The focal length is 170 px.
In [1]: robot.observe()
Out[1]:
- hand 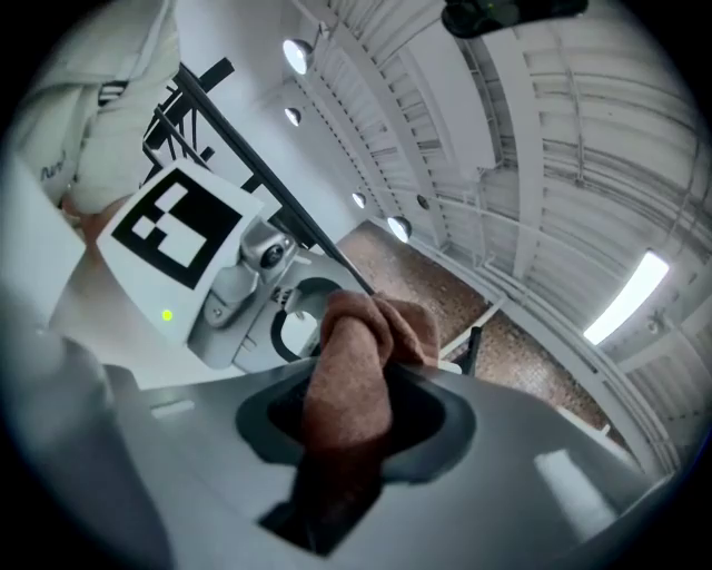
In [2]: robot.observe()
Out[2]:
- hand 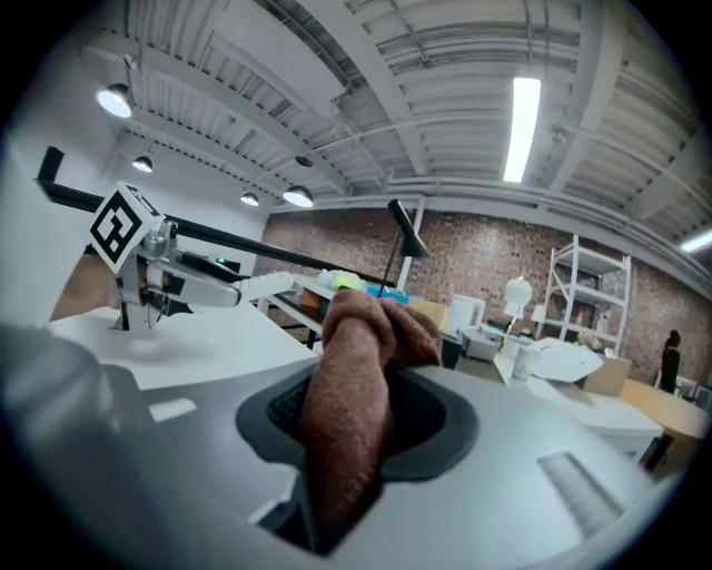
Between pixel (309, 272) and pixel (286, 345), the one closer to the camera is pixel (286, 345).
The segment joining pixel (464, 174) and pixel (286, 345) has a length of 3146 millimetres.
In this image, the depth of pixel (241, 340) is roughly 279 millimetres.
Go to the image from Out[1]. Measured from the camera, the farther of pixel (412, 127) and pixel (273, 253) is pixel (412, 127).
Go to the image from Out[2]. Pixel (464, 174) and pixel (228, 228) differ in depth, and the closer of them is pixel (464, 174).
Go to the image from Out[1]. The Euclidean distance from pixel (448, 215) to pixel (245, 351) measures 3669 millimetres.
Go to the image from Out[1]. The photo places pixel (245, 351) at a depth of 91 millimetres.
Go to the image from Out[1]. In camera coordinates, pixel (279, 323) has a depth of 111 millimetres.
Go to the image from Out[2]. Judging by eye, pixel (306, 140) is 2430 millimetres from the camera.
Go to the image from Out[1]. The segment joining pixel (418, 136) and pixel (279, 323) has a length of 3191 millimetres.
